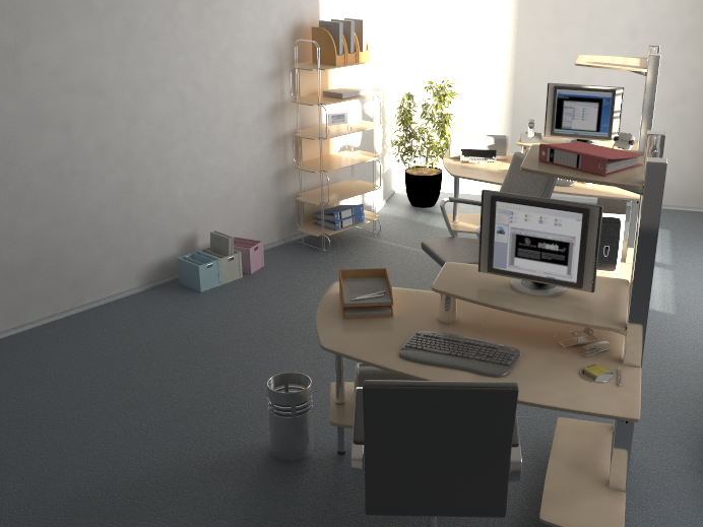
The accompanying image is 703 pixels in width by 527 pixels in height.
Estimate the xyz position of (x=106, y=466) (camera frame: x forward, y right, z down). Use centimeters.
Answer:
(426, -116, 96)

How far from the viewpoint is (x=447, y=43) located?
798 centimetres

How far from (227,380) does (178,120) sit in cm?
204

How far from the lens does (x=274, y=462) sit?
426 cm

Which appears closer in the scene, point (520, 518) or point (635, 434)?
point (520, 518)

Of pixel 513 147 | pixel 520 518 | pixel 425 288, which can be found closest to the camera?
pixel 520 518

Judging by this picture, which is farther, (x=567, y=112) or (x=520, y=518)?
(x=567, y=112)

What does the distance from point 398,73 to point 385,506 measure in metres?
5.75

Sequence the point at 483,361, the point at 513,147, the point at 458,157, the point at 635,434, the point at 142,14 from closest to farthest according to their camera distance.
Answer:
the point at 483,361 < the point at 635,434 < the point at 142,14 < the point at 458,157 < the point at 513,147

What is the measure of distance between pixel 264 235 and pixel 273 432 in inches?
116

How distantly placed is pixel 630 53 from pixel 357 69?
7.60 ft

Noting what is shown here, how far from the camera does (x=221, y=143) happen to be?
650 centimetres

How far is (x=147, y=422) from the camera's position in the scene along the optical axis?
15.2 ft

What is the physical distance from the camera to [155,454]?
4344 millimetres

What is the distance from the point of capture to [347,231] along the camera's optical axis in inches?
292

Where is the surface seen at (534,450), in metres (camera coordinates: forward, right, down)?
(4.31, 0.89, 0.91)

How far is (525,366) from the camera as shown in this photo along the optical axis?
3.57 meters

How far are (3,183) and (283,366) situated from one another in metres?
1.98

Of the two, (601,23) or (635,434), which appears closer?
(635,434)

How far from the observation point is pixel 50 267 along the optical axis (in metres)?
5.75

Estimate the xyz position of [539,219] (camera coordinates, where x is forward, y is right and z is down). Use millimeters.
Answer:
(3750, 788, -182)

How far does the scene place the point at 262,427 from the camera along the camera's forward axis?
4.55 metres

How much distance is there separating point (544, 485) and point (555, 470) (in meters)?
0.16
